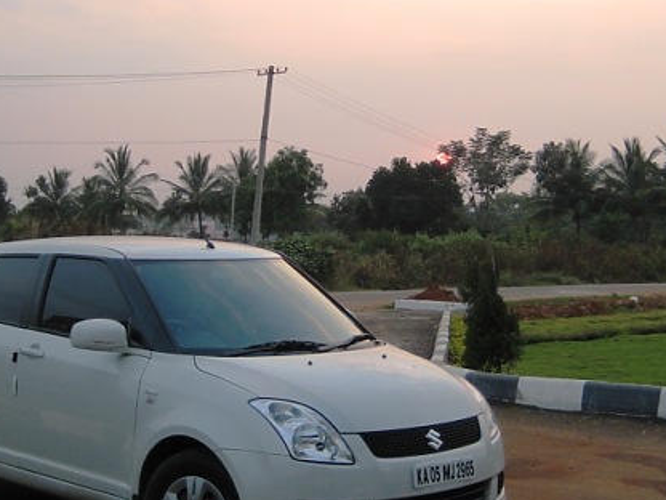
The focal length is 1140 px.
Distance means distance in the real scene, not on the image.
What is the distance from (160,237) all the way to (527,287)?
33345mm

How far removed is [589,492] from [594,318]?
14.8 m

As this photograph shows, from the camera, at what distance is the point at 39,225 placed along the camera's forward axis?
35089 millimetres

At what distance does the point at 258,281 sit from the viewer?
6594mm

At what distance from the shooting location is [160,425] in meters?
5.51

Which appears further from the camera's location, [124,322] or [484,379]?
[484,379]

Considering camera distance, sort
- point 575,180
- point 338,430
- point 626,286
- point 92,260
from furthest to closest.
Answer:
point 575,180
point 626,286
point 92,260
point 338,430

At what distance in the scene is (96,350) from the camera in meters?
5.87

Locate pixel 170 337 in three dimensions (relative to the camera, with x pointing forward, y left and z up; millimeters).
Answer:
(5835, 829, -445)

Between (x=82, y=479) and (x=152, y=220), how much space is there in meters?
64.2

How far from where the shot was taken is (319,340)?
624cm

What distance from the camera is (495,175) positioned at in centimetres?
7320

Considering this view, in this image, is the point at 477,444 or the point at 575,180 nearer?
the point at 477,444

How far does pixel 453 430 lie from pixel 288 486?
2.97 feet

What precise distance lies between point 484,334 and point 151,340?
6720 mm

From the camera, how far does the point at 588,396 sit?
10.2 meters

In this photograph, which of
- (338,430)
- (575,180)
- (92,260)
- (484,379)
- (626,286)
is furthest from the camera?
(575,180)

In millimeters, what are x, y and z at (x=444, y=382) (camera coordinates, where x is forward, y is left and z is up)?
(5825, -565, -670)

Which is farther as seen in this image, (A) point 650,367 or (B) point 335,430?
(A) point 650,367

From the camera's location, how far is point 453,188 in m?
72.1

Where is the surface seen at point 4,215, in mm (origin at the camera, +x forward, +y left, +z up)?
(78308, 22644, 2370)

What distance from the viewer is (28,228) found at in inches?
1354

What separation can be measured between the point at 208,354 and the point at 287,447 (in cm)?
84
